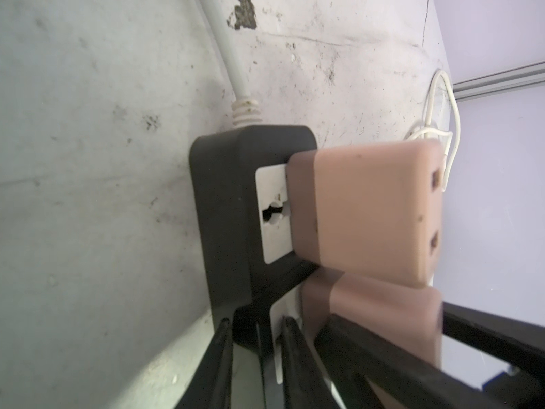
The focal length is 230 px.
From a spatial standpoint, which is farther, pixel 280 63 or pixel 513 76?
pixel 513 76

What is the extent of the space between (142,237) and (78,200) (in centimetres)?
2.3

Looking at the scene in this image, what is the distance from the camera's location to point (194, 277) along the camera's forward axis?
0.325ft

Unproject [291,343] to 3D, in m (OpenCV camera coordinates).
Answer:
(0.006, 0.044, 0.078)

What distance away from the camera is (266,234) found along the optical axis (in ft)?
0.281

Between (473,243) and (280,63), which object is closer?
(280,63)

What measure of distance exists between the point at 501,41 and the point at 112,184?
689 millimetres

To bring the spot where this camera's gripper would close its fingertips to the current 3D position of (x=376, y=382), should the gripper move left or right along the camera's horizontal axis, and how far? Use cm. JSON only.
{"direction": "right", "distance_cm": 3.9}

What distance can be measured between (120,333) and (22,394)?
0.084 ft

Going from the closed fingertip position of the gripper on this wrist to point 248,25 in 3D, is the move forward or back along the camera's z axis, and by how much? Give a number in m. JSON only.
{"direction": "forward", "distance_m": 0.017}

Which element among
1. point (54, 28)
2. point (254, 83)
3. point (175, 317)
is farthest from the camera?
point (254, 83)

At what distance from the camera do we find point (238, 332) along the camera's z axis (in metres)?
0.093

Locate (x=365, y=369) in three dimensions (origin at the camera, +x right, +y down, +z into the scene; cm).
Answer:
(3.0, 4.9, 7.7)

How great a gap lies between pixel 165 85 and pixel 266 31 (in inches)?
2.70

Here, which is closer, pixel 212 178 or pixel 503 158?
pixel 212 178

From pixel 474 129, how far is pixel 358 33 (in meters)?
0.557

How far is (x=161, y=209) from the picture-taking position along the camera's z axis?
0.087m

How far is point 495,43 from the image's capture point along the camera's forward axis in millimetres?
467

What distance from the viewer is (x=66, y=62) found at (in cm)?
6.4

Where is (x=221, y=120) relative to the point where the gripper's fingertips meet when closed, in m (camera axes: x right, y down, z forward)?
(-0.017, -0.086, 0.010)

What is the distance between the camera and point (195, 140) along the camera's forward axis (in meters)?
0.095

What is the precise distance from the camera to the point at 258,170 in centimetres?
8.2

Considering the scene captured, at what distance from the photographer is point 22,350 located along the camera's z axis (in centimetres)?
6.1

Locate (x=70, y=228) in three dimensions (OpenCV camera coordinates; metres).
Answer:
(-0.062, 0.007, 0.067)

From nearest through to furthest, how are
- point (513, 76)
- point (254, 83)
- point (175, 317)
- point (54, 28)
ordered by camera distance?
1. point (54, 28)
2. point (175, 317)
3. point (254, 83)
4. point (513, 76)

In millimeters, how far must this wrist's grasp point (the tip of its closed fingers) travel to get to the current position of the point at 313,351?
29

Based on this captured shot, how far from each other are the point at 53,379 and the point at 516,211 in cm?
72.4
